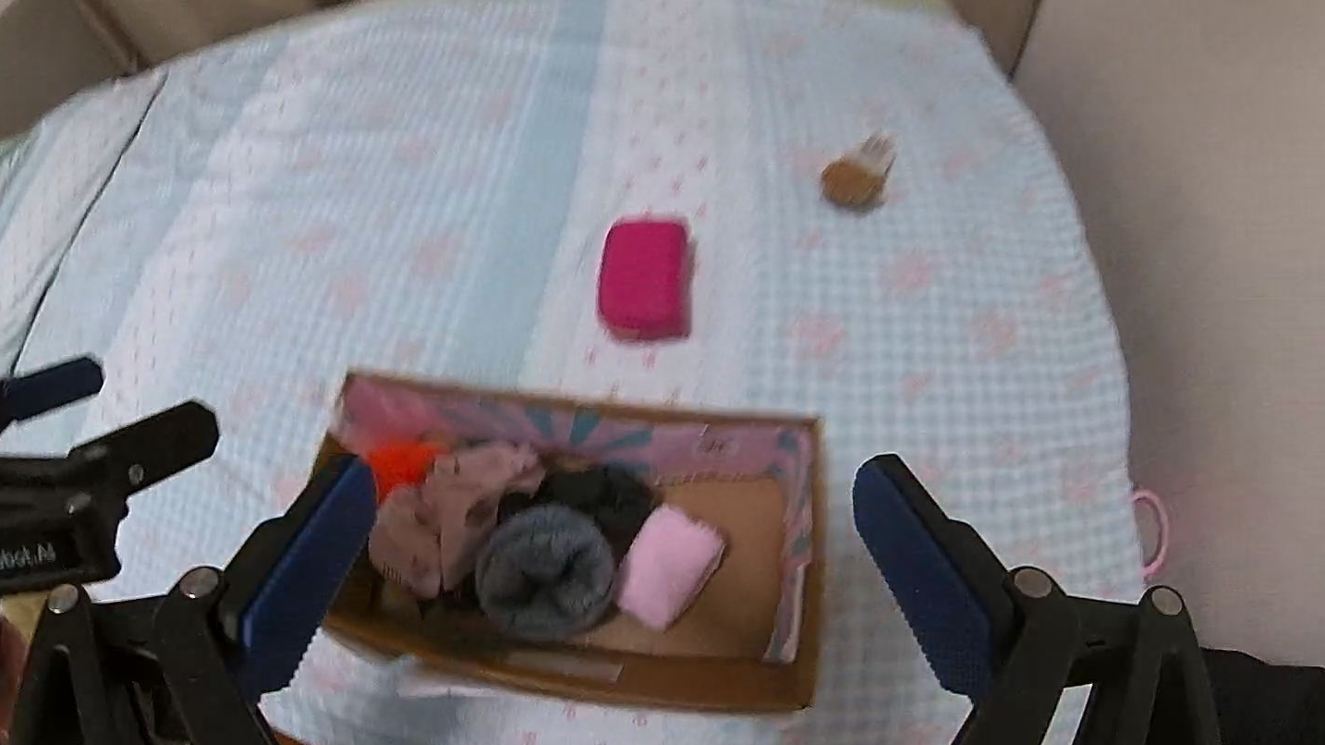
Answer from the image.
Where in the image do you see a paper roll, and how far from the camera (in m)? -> no paper roll visible
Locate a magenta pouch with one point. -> [644, 278]
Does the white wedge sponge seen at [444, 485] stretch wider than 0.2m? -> no white wedge sponge visible
